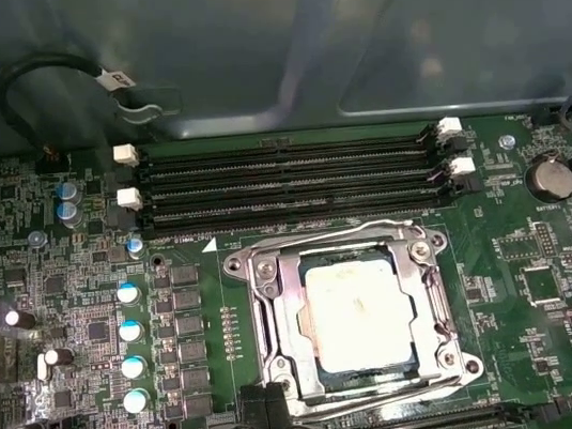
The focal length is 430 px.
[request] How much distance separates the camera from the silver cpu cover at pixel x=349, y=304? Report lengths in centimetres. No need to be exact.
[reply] 17
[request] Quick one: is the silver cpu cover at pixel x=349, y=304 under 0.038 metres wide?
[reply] no
